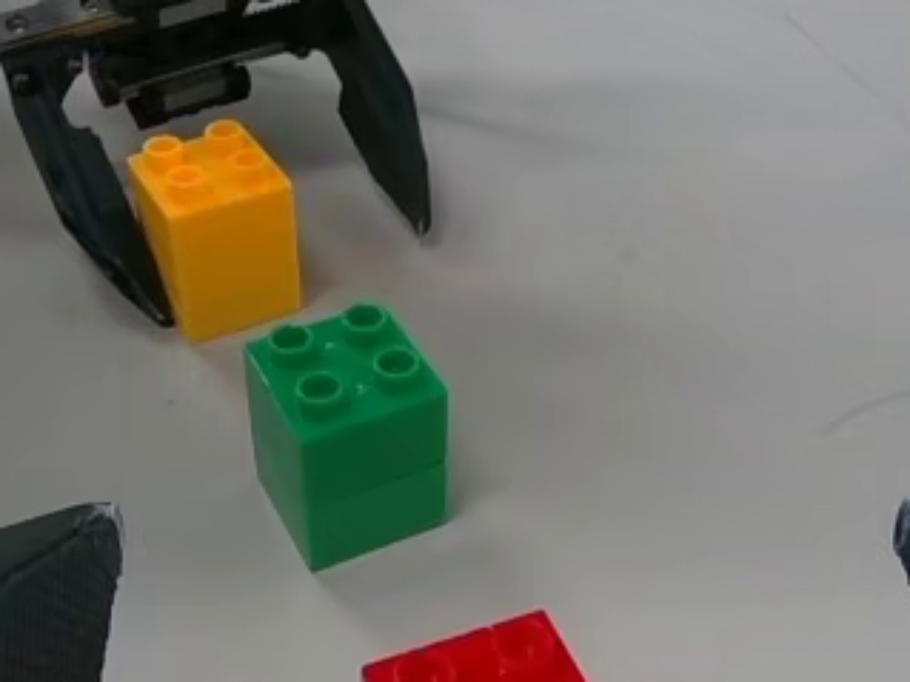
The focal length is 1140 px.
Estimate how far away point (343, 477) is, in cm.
22.4
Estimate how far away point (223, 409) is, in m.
0.28
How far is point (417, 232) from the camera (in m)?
0.33
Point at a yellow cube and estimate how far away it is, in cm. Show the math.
Position in the image: (212, 195)
Endpoints: (151, 246), (291, 206)
Size in pixels = √((291 − 151)² + (246 − 206)²) = 146 px
Real size ≈ 3.6 cm
Distance from the camera = focal length × real size ÷ size in pixels = 1140 × 3.6 ÷ 146 = 28.1 cm
